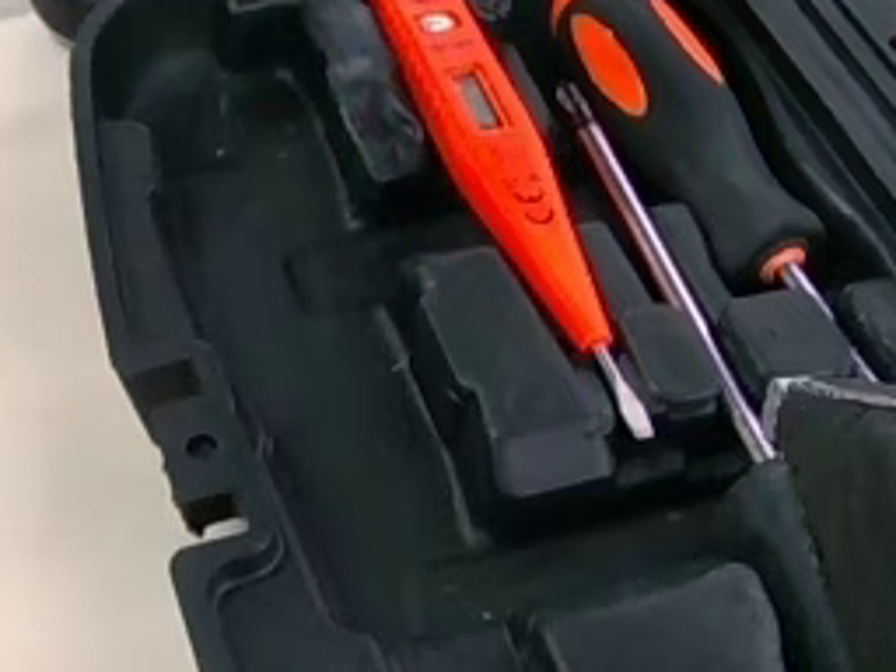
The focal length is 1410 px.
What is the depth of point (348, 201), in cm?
27.6
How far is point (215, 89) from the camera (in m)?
0.294
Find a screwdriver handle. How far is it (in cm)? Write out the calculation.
Position in the image: (694, 141)
Endpoints: (623, 158), (729, 90)
Size in pixels = √((729 − 623)² + (158 − 90)²) = 126 px
Physical size ≈ 2.3 cm
Distance from the camera = focal length × physical size / size in pixels = 1410 × 2.3 / 126 = 25.7 cm
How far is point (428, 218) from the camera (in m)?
0.273
